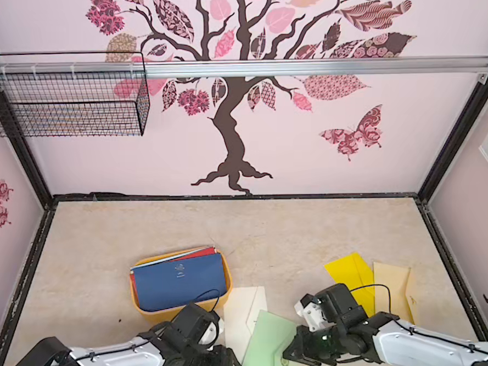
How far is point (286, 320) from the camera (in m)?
0.972
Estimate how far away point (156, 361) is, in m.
0.626
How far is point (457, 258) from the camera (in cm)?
113.2
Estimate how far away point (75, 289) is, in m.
1.040
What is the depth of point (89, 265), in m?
1.074
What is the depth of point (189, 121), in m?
1.095
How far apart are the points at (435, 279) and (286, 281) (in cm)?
39.0
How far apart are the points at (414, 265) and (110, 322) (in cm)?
81.1
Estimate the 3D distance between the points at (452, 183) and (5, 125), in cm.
125.0
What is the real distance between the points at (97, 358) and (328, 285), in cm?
68.4
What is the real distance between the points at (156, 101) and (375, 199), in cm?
72.2
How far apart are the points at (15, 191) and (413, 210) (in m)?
1.160
